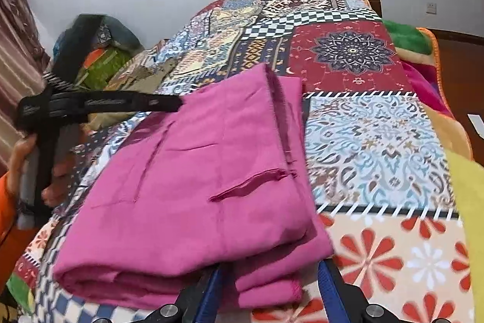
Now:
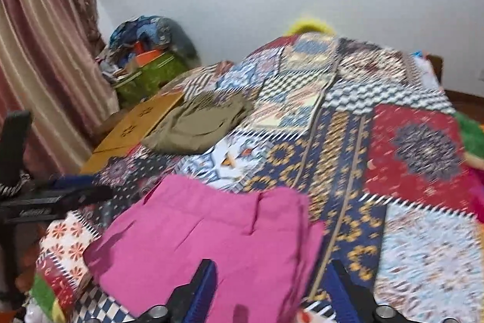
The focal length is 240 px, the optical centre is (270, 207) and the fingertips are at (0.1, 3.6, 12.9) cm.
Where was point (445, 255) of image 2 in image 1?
[382, 125]
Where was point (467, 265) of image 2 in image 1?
[412, 132]
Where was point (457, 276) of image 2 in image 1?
[401, 142]
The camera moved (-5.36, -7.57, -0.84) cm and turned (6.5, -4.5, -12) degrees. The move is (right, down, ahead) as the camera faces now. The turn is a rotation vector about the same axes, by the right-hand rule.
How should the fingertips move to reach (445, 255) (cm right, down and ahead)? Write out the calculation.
Same point in image 1: (382, 125)
Lens distortion: too large to triangulate
Depth by eye ≈ 19.1 cm
Right of the camera ≈ 17.7 cm
Down from the camera ≈ 4.8 cm
Offset = (right, down, depth) − fingertips = (17.7, 4.8, 19.1) − (0.1, 3.6, 12.9) = (17.6, 1.2, 6.2) cm
Between the fingers? no
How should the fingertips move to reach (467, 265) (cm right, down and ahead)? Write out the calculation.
Same point in image 1: (412, 132)
Lens distortion: too large to triangulate
Depth by eye ≈ 17.6 cm
Right of the camera ≈ 19.9 cm
Down from the camera ≈ 5.9 cm
Offset = (right, down, depth) − fingertips = (19.9, 5.9, 17.6) − (0.1, 3.6, 12.9) = (19.8, 2.3, 4.7) cm
Between the fingers? no
